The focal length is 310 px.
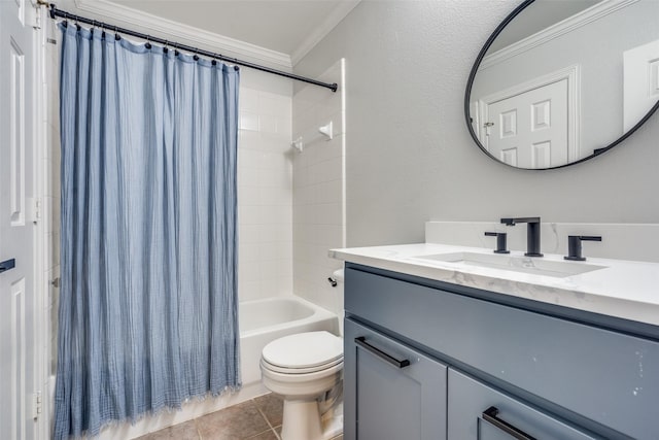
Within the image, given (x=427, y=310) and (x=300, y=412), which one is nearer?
(x=427, y=310)

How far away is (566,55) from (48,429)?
7.96 feet

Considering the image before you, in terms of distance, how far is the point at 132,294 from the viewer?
151 centimetres

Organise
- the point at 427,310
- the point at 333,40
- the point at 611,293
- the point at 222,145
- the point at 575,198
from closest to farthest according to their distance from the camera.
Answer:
the point at 611,293 < the point at 427,310 < the point at 575,198 < the point at 222,145 < the point at 333,40

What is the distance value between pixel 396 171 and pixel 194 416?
1710 millimetres

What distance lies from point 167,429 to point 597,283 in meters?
1.95

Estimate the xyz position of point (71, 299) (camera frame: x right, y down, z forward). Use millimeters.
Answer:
(-1177, 362, 1399)

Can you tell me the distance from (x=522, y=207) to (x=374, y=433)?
34.8 inches

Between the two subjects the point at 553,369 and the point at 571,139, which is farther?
the point at 571,139

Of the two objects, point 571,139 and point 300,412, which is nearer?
point 571,139

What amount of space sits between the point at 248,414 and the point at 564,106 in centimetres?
199

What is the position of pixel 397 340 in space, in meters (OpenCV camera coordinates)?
(0.19, 0.33, 0.85)

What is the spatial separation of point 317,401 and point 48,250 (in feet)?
4.64

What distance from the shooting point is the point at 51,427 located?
1.35 meters

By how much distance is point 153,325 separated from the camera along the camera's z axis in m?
1.56

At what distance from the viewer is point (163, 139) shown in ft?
5.28

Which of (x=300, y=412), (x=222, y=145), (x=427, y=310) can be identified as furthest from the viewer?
(x=222, y=145)

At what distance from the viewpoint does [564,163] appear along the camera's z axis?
0.96 meters

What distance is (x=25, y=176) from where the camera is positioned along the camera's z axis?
1.11 m

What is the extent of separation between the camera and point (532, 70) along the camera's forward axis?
1.05 m

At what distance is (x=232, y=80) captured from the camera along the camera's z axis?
1.82 meters

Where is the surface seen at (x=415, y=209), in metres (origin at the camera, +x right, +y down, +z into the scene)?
(0.41, -0.05, 1.47)

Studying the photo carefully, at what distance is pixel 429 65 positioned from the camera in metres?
1.40
